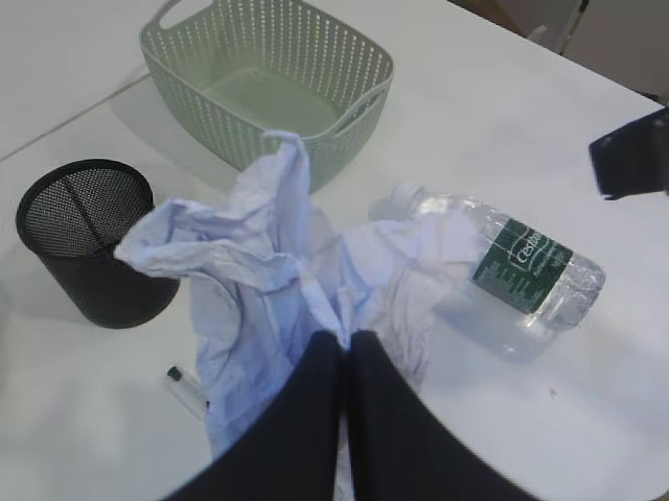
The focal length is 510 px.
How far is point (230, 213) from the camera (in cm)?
13.7
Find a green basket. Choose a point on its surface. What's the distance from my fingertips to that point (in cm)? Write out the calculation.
Where the fingertips would meet: pixel (344, 368), depth ~ 12.0 cm
Green basket: pixel (247, 68), depth ~ 57.0 cm
Ahead = object depth - fingertip depth = 57.0 - 12.0 = 45.0 cm
Right of the fingertips ~ -9.9 cm
Down from the fingertips ~ -21.4 cm
Total distance = sqrt(ahead**2 + right**2 + down**2) = sqrt(45.0**2 + (-9.9)**2 + (-21.4)**2) = 50.8 cm
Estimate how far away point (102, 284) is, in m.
0.34
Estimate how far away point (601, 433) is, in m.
0.37
